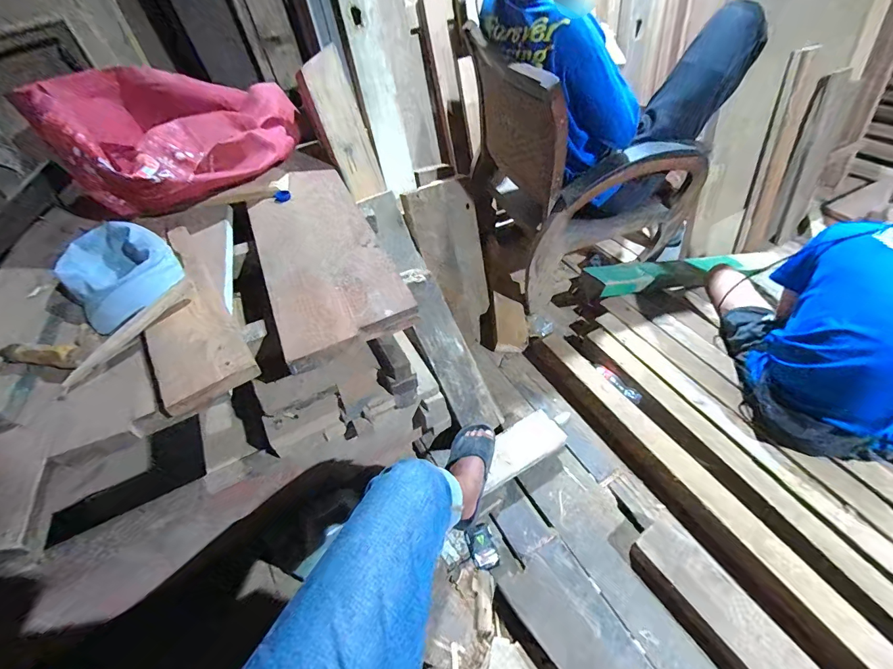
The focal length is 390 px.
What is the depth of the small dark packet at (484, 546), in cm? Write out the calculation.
Edge pixels: (473, 526), (490, 569)
Physical size ≈ 12.1 cm
Size in pixels = √((490 - 473)² + (569 - 526)²) = 46 px
Depth = focal length · physical size / size in pixels = 390 · 12.1 / 46 = 102.6 cm
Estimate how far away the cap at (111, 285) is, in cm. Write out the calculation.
Edge pixels: (75, 302), (163, 238)
Physical size ≈ 19.0 cm
Size in pixels = √((163 - 75)² + (302 - 238)²) = 109 px
Depth = focal length · physical size / size in pixels = 390 · 19.0 / 109 = 68.0 cm
